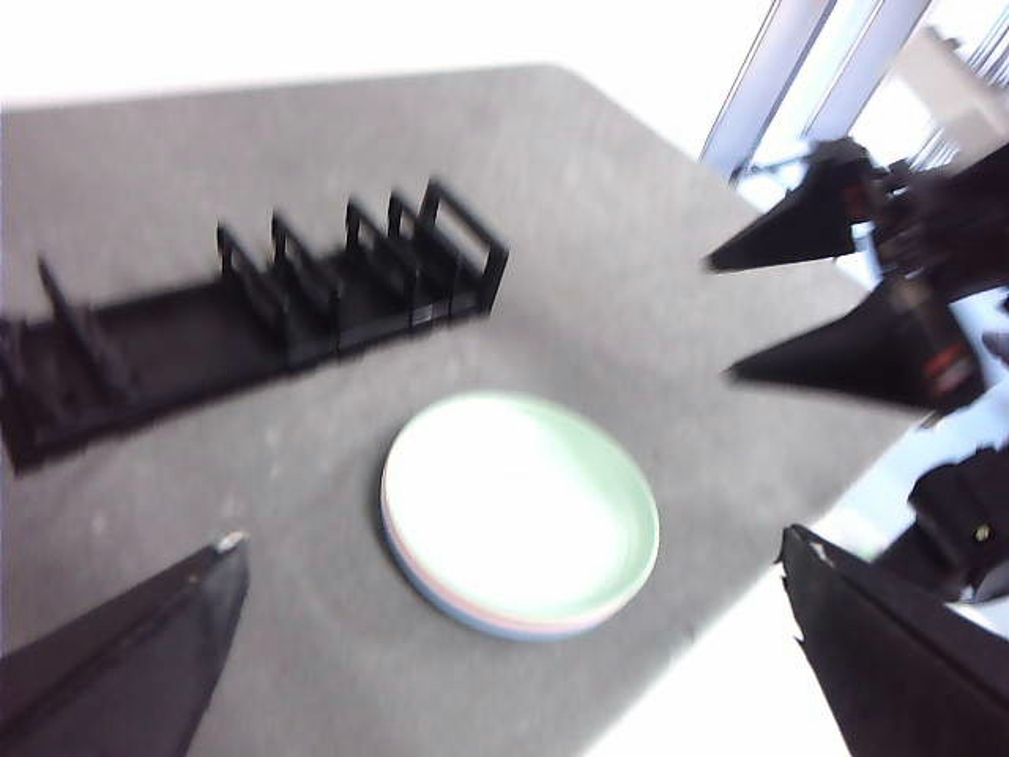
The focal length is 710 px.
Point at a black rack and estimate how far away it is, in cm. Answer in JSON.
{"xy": [92, 371], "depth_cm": 51.2}
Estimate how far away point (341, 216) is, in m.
0.752
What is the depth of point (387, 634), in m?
0.458
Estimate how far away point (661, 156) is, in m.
1.077
